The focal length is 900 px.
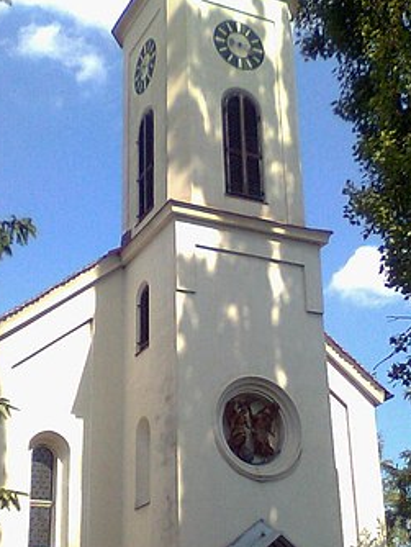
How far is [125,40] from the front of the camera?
23.5 m

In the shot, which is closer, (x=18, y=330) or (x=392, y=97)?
(x=392, y=97)

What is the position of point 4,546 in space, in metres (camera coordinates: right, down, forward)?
(-3.73, 5.05, 16.54)

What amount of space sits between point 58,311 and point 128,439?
3088mm

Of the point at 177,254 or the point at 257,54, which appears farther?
the point at 257,54

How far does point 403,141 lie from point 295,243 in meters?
8.96

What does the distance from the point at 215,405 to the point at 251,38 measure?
9.02m

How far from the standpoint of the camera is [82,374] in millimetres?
18727

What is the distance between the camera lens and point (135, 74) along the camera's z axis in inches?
881

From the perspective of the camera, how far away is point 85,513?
57.6 ft

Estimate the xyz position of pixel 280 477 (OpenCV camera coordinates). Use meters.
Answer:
(1.42, 3.84, 16.82)

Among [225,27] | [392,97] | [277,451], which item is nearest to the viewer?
[392,97]

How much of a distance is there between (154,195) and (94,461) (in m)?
5.78

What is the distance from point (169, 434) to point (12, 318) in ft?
14.0

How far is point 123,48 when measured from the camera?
2352 centimetres

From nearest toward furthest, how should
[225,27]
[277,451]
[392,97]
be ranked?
1. [392,97]
2. [277,451]
3. [225,27]

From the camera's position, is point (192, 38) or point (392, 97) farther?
point (192, 38)

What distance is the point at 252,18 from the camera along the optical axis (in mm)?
21353

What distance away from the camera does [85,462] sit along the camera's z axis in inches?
708

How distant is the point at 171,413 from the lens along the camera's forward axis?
16.5 metres

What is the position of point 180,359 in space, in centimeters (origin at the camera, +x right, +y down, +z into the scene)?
(-46, 161, 1681)

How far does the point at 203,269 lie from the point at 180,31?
5.81 metres

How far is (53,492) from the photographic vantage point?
17.8 meters
